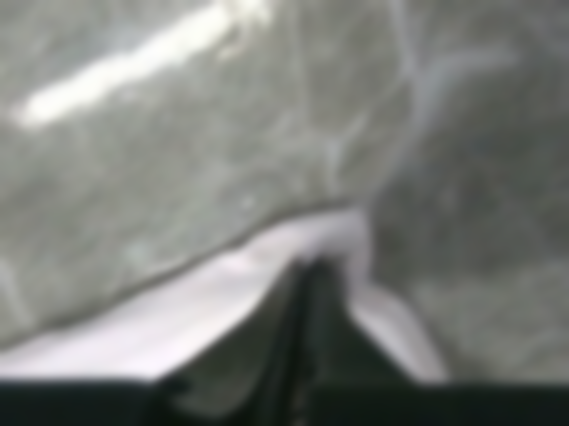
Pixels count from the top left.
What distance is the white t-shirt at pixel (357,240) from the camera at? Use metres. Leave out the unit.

0.146

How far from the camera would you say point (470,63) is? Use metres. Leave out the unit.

0.122

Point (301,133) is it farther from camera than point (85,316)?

Nope.

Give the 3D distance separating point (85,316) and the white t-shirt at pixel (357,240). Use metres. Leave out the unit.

0.083

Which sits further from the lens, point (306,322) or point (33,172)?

point (33,172)

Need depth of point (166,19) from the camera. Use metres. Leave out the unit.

0.131

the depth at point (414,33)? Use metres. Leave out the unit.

0.121

